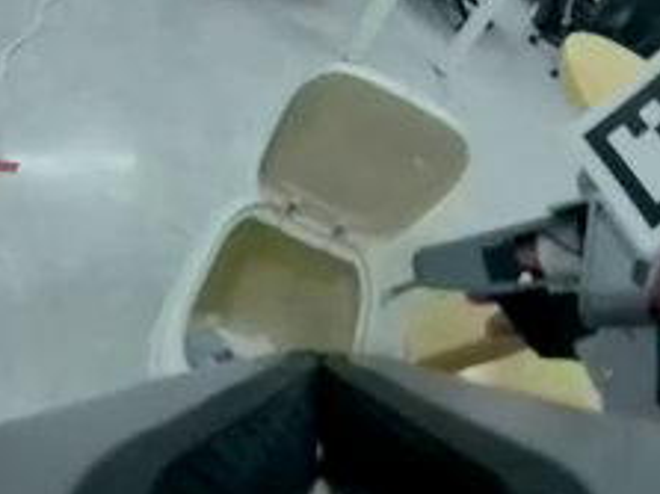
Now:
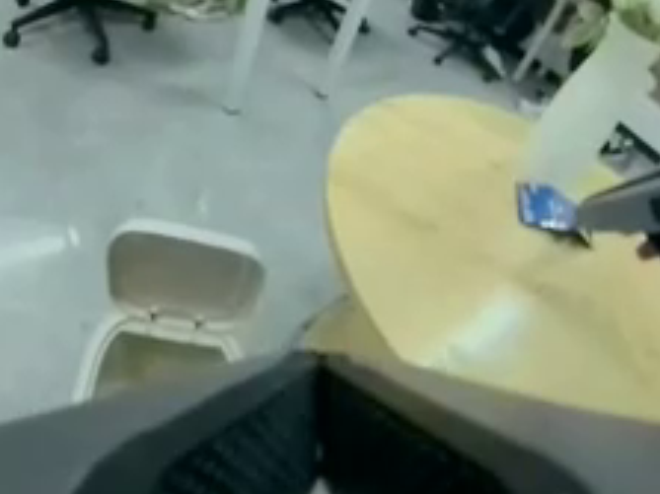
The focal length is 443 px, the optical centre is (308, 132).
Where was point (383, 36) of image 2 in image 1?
[505, 36]
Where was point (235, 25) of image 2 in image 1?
out of view
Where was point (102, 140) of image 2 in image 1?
[221, 55]
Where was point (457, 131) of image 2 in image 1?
hidden
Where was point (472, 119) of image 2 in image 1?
out of view
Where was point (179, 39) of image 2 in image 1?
out of view
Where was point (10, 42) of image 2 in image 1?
out of view
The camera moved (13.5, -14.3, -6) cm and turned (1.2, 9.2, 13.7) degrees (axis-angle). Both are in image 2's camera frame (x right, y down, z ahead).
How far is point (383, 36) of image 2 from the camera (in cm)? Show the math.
In image 1: (505, 36)
Lens distortion: too large to triangulate
Depth by eye ≈ 293.2 cm
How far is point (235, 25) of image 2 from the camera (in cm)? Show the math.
In image 1: out of view, so can't triangulate
Depth by eye ≈ 234.3 cm
